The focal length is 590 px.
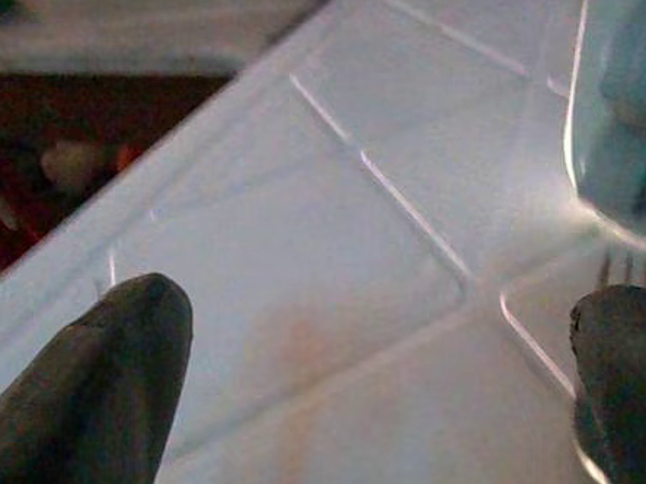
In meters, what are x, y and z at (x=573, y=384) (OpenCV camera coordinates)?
(0.054, 0.031, 0.124)

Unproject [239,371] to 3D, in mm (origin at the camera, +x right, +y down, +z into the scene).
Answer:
(-20, 31, 140)

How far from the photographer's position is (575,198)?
0.577ft

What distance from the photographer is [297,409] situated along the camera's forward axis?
0.129 meters

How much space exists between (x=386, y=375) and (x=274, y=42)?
25.2 cm

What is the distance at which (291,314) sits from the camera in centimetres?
15.3

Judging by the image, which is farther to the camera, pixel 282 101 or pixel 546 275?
pixel 282 101

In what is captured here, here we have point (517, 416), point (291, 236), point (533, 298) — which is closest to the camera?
point (517, 416)

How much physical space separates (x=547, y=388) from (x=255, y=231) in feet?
0.325

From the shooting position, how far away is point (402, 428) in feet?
0.400

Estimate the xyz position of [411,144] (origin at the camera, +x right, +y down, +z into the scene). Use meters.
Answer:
(0.032, -0.035, 0.215)

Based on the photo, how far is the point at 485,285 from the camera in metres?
0.152

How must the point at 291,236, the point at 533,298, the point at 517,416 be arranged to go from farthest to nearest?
the point at 291,236 → the point at 533,298 → the point at 517,416

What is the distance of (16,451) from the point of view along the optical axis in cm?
5.8

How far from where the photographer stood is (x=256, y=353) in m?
0.144

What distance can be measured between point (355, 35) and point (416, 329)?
0.224m

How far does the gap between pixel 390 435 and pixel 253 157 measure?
0.132 m

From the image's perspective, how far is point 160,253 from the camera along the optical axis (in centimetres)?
18.3

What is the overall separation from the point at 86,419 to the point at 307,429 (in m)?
0.067

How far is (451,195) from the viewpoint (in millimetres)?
187
